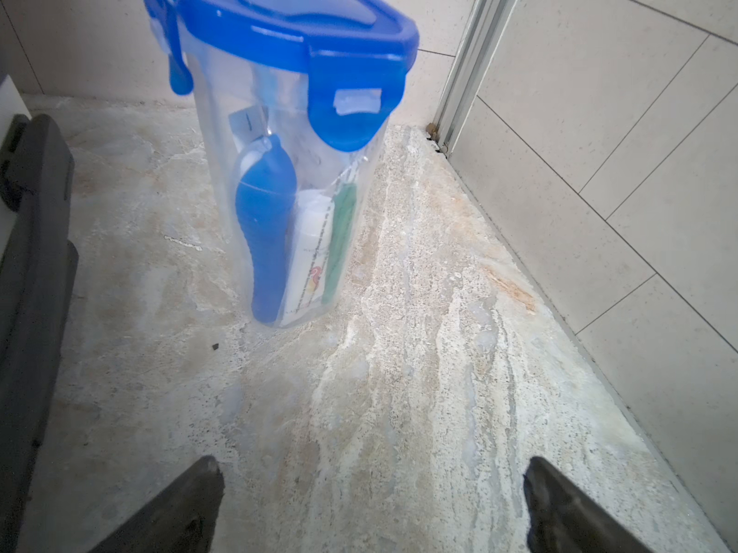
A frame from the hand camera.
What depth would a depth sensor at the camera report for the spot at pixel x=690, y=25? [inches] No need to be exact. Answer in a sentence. The camera is separated from the spot at pixel x=690, y=25 by 9 in.
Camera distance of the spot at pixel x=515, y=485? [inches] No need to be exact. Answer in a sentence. Looking through the camera, the spot at pixel x=515, y=485 is about 7 in away.
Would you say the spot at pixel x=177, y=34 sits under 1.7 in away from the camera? No
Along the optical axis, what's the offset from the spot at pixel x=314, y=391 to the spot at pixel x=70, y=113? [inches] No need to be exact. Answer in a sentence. The range offset of the spot at pixel x=70, y=113 beyond the spot at pixel x=314, y=391 is 4 in.
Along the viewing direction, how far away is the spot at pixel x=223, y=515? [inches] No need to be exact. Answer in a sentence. In this image, the depth of the spot at pixel x=223, y=515 is roughly 5 in.
